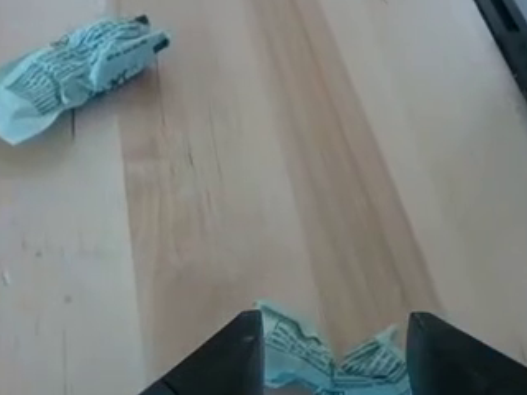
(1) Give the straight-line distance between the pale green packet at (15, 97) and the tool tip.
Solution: 3.8 inches
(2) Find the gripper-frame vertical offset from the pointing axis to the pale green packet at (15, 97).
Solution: up 1.7 inches
